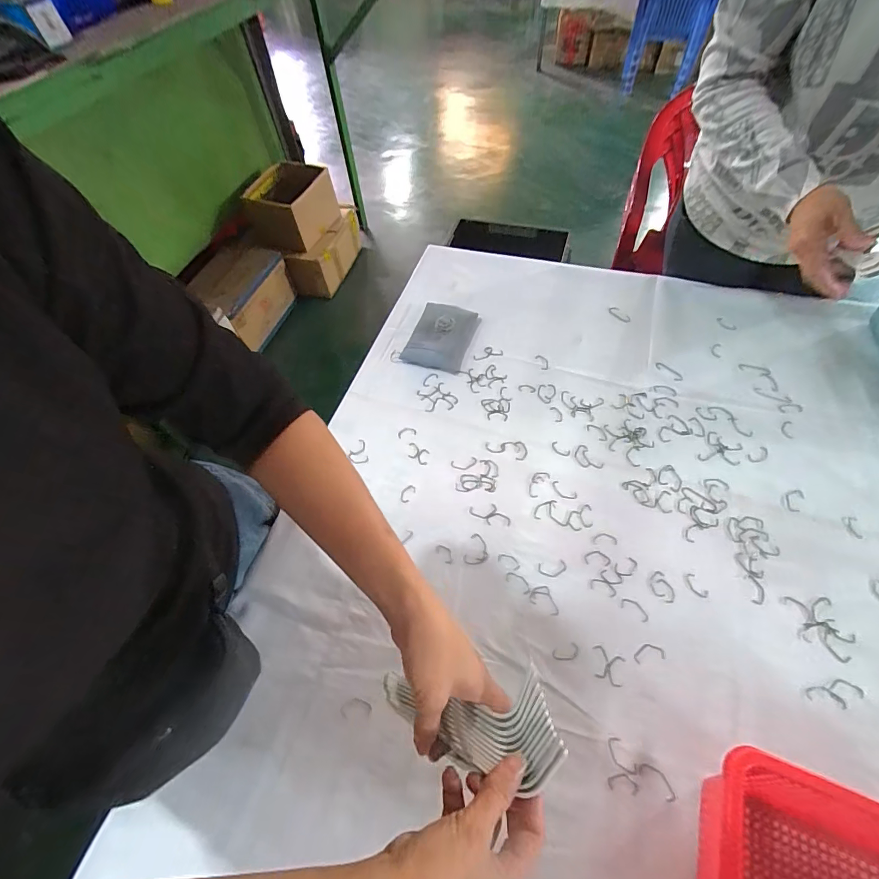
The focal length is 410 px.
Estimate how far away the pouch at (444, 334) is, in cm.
86.5
